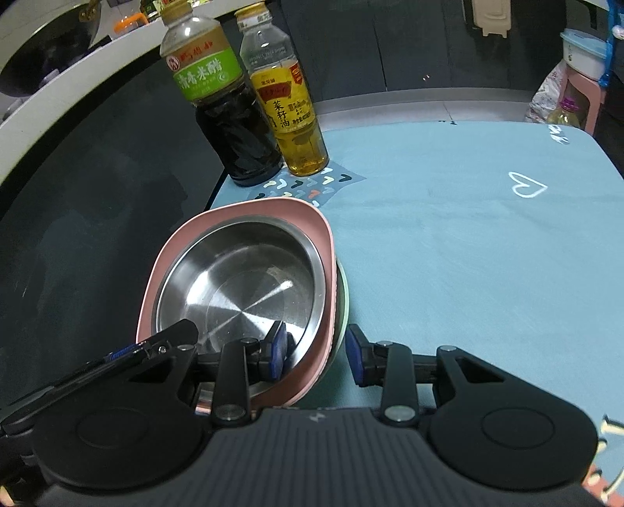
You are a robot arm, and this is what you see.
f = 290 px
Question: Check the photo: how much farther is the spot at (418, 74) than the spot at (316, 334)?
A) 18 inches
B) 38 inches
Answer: B)

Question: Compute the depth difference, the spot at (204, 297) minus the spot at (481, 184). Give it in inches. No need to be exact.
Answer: -3 inches

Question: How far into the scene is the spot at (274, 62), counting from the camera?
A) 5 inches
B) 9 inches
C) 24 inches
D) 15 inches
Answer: B)

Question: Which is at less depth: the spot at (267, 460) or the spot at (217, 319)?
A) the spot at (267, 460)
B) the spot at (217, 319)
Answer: A)

